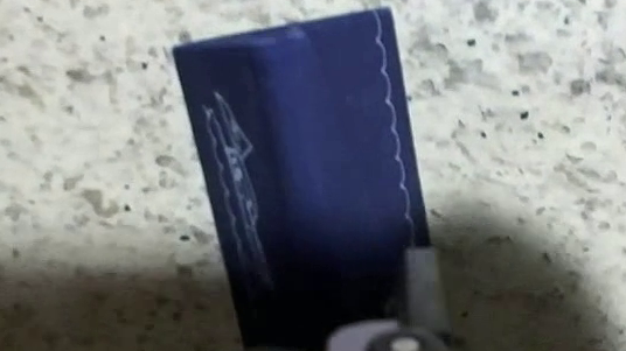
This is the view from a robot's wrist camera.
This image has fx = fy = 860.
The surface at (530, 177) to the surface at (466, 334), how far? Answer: about 5.5 cm
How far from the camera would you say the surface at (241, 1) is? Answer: about 25.5 cm
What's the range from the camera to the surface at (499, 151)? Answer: about 26.2 cm
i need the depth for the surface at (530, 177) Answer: about 26.3 cm
